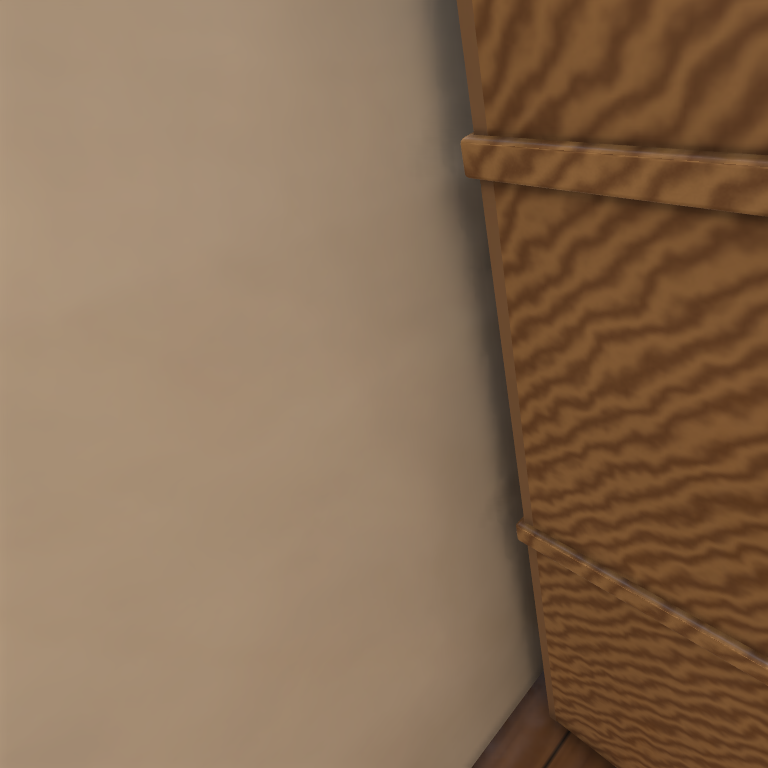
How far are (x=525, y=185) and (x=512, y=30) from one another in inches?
3.92

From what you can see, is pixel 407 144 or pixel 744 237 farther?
pixel 407 144

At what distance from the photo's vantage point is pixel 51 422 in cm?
35.3

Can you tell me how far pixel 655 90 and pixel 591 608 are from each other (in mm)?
584

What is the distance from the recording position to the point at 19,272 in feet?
1.039

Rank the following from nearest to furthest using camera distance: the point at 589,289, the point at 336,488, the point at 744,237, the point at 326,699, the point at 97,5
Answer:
the point at 97,5 < the point at 744,237 < the point at 589,289 < the point at 336,488 < the point at 326,699

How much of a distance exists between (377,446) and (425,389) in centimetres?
7.4

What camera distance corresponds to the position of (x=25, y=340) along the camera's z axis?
1.080 feet

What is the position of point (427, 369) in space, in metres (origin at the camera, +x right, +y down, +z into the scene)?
(0.041, -0.014, 0.581)

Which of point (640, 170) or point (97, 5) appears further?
point (640, 170)

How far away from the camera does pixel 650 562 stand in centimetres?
59.0

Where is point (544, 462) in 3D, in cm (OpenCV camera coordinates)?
(16.3, 7.9, 61.9)

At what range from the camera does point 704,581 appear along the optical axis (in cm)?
55.0

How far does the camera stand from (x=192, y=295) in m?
0.388

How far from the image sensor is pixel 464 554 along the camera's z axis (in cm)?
75.2

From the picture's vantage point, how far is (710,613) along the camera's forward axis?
0.570 meters

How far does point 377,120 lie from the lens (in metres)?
0.445

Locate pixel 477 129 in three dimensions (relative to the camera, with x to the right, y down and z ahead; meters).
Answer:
(0.067, -0.183, 0.439)

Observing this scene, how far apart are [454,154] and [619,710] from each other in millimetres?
758

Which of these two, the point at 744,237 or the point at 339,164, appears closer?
the point at 744,237

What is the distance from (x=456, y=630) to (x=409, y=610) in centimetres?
13.7

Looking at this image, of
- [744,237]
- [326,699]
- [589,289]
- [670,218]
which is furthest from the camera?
[326,699]

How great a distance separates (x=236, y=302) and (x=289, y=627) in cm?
31.7
